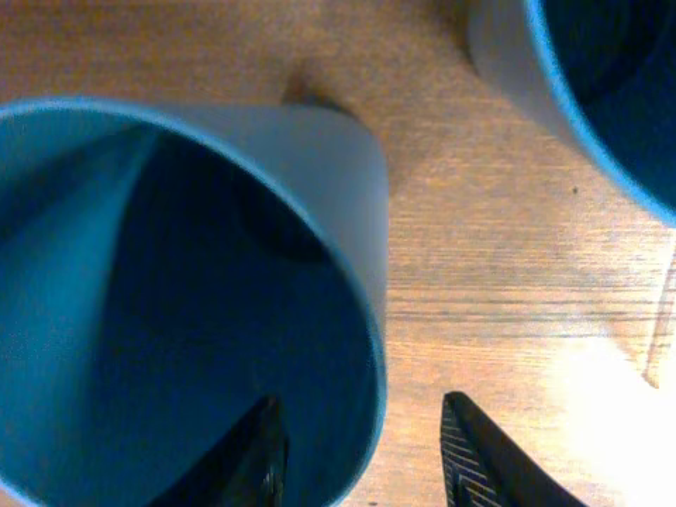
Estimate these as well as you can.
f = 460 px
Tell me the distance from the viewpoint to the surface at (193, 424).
Estimated at 0.130 m.
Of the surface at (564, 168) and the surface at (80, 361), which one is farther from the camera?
The surface at (564, 168), by depth.
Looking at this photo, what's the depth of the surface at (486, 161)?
Its depth is about 0.216 m.
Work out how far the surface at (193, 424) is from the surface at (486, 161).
That's roughly 0.169 m.
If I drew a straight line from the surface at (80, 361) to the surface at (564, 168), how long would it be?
About 0.208 m apart.
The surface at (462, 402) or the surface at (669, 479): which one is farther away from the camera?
That's the surface at (669, 479).
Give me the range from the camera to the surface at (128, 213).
0.149 m, roughly.
